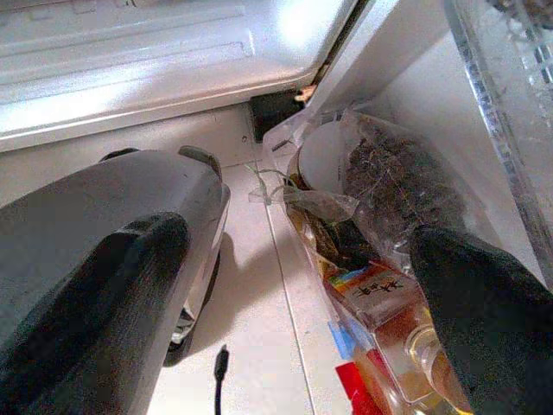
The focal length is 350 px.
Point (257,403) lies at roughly 53 cm from the camera.
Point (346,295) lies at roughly 27 cm from the camera.
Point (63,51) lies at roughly 39 cm from the camera.
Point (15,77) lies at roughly 39 cm from the camera.
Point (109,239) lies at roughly 8 cm from the camera.
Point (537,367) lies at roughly 6 cm from the camera.
